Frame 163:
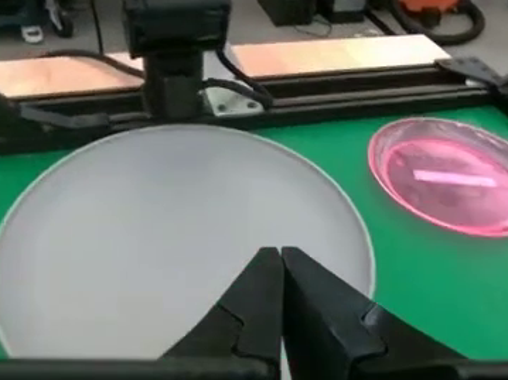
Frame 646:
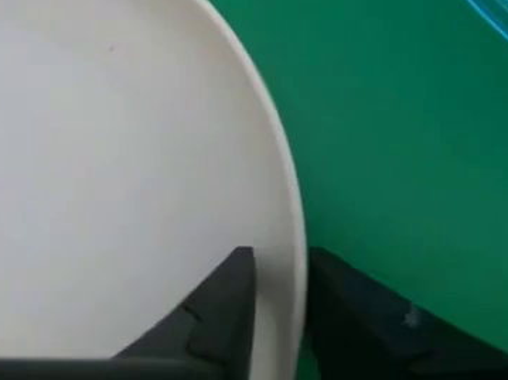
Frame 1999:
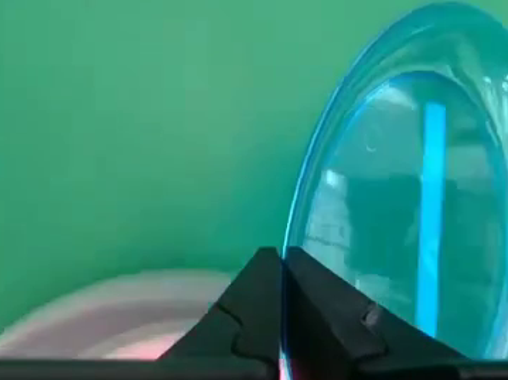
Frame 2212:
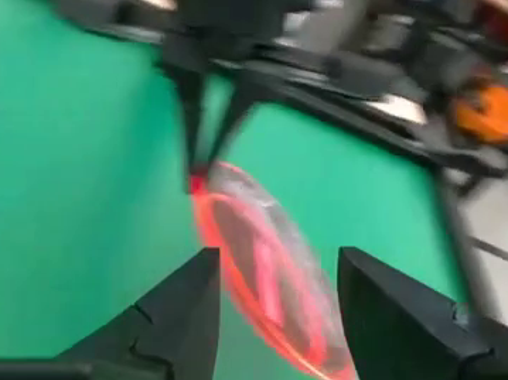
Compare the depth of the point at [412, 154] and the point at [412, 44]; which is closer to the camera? the point at [412, 154]
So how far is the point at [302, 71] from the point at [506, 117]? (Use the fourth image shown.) approximately 3.075 metres
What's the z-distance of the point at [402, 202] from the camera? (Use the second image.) approximately 0.118 metres
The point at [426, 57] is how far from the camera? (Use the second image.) approximately 0.124 metres
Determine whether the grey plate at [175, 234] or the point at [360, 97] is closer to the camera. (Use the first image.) the grey plate at [175, 234]
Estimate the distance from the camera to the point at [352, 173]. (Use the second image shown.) approximately 0.120 metres
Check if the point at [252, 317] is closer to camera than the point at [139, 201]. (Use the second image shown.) yes
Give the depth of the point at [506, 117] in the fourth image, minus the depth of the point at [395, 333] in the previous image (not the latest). 2.832 metres
